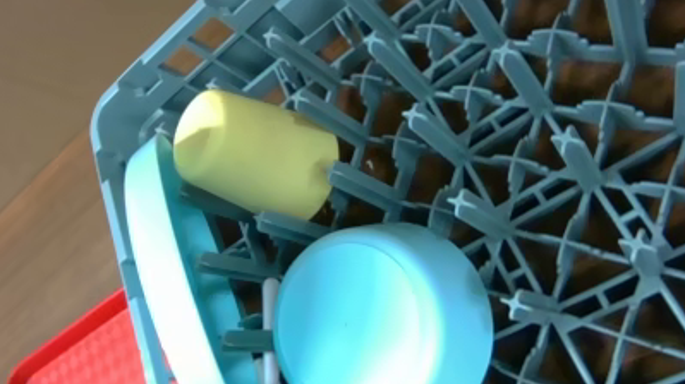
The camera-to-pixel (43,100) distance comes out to 542 mm.
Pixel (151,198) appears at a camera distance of 243 mm.
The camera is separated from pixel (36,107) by 547 mm.
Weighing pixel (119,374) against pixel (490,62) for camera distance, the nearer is pixel (490,62).
